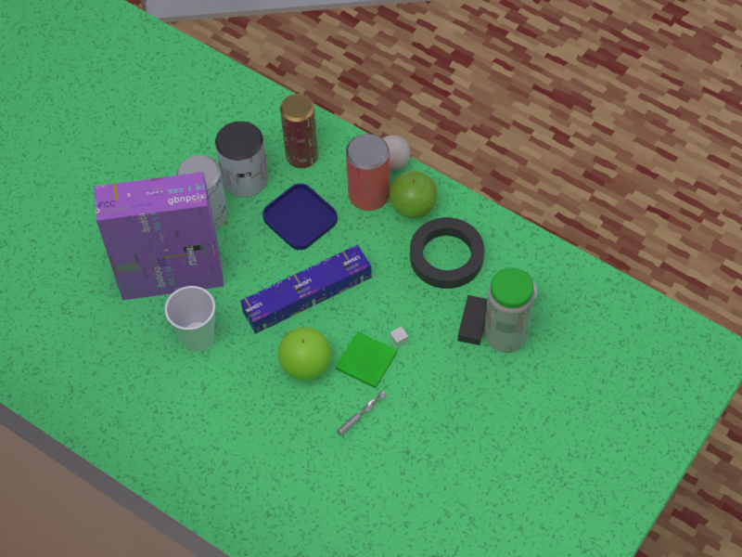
> Can you measure the surface at (500, 31) to the box at (159, 235), in feet? Round it.
5 feet.
> depth from camera for the can at (242, 159)
(in feet) Round it.
7 feet.
> Depth to the box at (159, 235), please. (in feet) Round it.
7 feet.
> Please compare the surface at (426, 160) and the surface at (633, 455) and say which is nearer to the camera.
The surface at (633, 455).
> Of the surface at (221, 178) and the surface at (500, 31), which has the smaller depth?
The surface at (221, 178).
> For this image, determine the depth of the ball at (398, 152). (in feet) Round it.
8 feet.
> Give the depth of the surface at (459, 550) relative to the camera. (in feet) Round it.
7 feet.
> Tell me the distance between the camera and the surface at (700, 487). (in feet) Round it.
9 feet.
